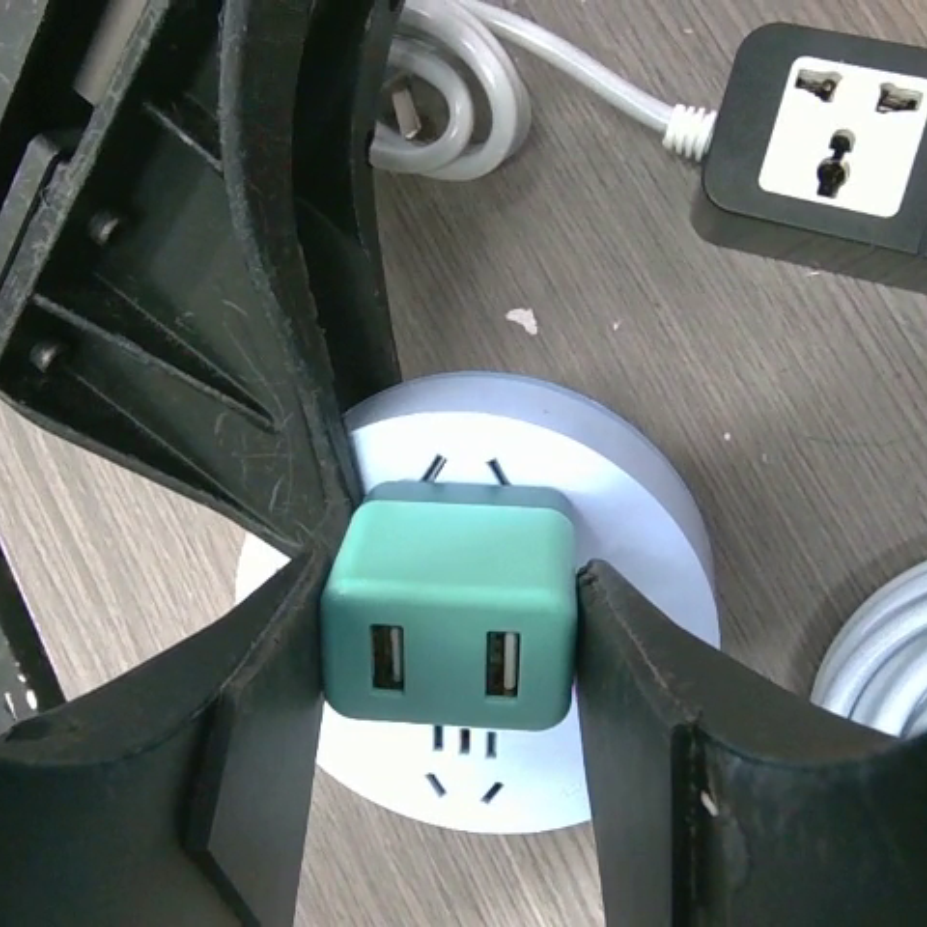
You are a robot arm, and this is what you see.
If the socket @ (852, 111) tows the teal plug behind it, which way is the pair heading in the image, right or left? Right
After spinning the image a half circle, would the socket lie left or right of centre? Left
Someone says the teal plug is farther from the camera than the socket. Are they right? No
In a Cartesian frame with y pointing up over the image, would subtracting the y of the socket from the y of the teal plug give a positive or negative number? Negative
